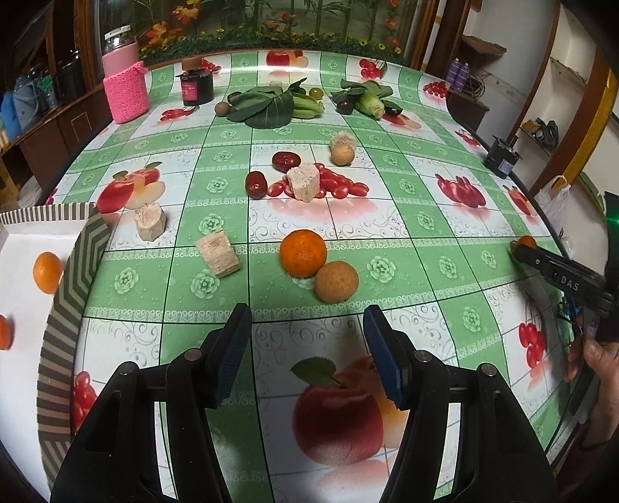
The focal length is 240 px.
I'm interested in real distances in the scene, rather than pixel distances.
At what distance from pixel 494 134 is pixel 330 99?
5.311 ft

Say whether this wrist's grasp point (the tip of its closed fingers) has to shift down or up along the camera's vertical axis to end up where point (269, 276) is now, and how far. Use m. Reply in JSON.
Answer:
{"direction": "up", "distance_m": 0.019}

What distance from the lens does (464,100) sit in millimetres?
1011

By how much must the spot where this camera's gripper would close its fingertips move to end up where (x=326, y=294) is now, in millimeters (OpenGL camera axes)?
(12, 10, -10)

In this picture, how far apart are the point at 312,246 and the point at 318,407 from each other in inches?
3.79

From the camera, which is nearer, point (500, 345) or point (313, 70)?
point (500, 345)

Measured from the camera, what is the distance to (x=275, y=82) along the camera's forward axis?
1.218 ft

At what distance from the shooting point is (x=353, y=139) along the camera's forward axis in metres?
0.237

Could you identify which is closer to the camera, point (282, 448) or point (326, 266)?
point (282, 448)

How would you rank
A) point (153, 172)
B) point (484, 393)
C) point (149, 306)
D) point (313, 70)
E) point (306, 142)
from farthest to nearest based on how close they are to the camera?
point (313, 70) > point (306, 142) > point (153, 172) > point (149, 306) > point (484, 393)

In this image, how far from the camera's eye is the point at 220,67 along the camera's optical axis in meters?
0.376

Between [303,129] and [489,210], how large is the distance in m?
0.272

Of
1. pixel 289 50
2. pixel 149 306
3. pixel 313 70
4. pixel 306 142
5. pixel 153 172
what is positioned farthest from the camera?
pixel 313 70

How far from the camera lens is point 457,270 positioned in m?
0.182

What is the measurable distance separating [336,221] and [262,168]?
93 millimetres

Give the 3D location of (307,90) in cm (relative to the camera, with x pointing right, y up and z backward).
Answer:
(0.2, 31.9, -39.1)

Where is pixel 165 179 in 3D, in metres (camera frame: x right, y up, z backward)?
(-0.143, 0.074, -0.203)

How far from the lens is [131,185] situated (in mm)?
195

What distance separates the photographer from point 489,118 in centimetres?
109.7

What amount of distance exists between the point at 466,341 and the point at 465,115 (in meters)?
1.645

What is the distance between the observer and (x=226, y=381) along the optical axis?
0.076 m

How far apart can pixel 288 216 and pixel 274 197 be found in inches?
0.99

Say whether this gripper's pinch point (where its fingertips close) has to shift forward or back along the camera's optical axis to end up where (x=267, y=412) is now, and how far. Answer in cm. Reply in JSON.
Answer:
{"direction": "back", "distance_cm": 2.4}

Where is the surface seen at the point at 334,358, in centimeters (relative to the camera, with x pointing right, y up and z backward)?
(1.6, -6.2, -13.0)

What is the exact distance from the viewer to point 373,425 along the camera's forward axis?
10.7 centimetres

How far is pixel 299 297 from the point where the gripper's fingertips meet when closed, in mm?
23
